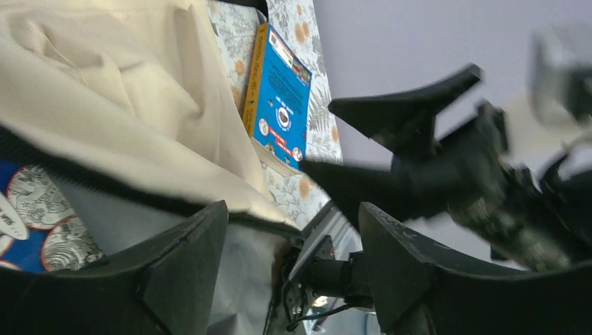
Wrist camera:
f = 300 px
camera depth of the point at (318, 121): 64 cm
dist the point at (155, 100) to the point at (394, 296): 19 cm
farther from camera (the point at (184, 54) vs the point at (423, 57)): The point at (423, 57)
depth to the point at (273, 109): 43 cm
